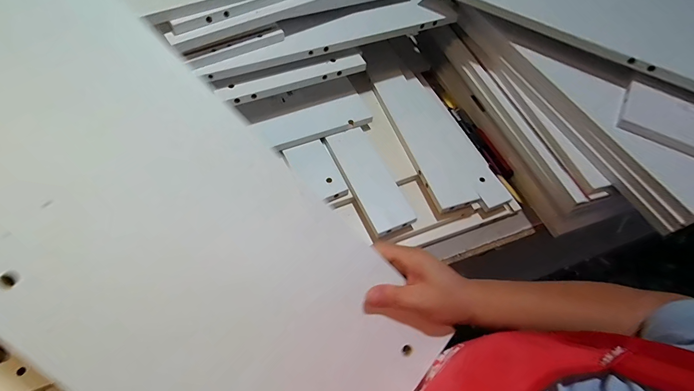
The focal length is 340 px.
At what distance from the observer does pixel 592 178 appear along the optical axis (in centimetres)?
56.3

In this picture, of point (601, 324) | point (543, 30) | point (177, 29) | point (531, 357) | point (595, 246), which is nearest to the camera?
point (531, 357)

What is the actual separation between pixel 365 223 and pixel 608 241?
1302mm

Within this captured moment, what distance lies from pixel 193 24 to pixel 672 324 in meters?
0.73

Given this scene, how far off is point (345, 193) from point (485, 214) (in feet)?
0.92

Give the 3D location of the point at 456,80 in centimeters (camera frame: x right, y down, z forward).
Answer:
(27.2, -28.5, 83.3)

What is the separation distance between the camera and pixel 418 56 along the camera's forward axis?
89.6 centimetres

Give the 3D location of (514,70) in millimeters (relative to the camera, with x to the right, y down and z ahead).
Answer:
(337, -251, 677)

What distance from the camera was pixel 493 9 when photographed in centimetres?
64.9

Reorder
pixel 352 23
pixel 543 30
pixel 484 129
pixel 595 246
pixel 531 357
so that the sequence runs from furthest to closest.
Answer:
pixel 595 246, pixel 352 23, pixel 484 129, pixel 543 30, pixel 531 357

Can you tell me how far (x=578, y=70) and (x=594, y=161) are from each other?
0.582 feet

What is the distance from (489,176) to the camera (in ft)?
2.24

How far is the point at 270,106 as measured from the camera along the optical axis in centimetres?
70.8

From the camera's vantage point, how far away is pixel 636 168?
519 mm

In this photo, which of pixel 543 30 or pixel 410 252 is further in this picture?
pixel 543 30

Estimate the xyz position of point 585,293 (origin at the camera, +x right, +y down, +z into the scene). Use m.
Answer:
(0.247, 0.101, 0.348)

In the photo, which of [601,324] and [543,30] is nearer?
[601,324]

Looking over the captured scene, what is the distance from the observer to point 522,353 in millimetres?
265

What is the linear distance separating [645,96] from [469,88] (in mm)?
311

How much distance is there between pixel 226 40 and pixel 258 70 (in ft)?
0.24

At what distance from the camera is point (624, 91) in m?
0.58

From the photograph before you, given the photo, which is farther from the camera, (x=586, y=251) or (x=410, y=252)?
(x=586, y=251)

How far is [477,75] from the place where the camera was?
0.72 metres
